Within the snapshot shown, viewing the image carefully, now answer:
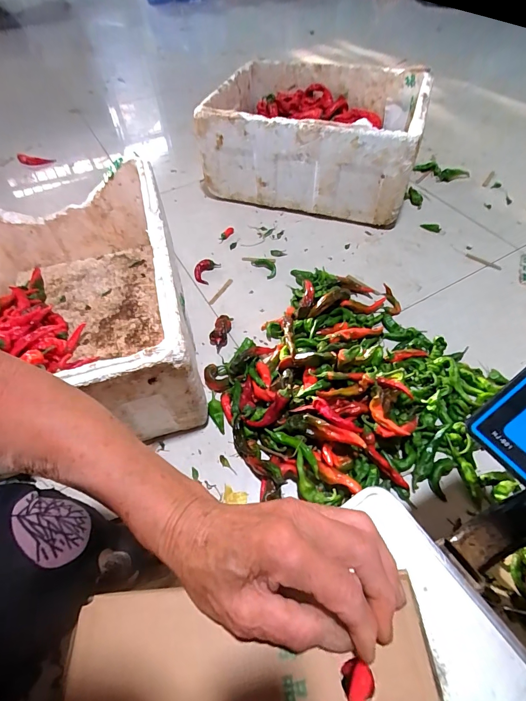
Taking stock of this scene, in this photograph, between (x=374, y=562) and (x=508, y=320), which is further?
(x=508, y=320)

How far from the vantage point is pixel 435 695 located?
0.202m

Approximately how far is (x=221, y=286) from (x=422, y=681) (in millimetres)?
833

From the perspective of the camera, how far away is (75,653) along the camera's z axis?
21.3cm

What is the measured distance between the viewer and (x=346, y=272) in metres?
0.980

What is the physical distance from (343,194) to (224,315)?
0.529 m

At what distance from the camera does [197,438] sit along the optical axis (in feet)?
2.267

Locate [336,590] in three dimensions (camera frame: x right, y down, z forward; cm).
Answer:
(4.0, 12.9, 19.2)

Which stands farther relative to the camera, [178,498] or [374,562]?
[178,498]

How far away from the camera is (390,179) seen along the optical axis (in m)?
0.977

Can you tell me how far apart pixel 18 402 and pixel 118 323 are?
1.979ft

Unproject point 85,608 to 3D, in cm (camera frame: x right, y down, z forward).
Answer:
(-11.2, 16.3, 22.6)

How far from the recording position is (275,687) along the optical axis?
0.662 feet

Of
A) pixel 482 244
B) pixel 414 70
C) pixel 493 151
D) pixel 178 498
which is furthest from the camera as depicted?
pixel 493 151

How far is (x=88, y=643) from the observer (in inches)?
8.46

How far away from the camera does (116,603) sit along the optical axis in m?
0.226

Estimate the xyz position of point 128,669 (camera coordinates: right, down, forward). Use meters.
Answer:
(-0.078, 0.184, 0.206)

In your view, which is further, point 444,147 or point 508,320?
point 444,147

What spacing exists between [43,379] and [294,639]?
0.249 m

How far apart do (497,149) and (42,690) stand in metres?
1.868

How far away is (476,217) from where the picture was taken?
1122 mm

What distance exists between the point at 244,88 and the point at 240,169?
0.534 meters

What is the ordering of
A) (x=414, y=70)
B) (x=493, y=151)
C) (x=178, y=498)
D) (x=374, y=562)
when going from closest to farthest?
(x=374, y=562) < (x=178, y=498) < (x=414, y=70) < (x=493, y=151)
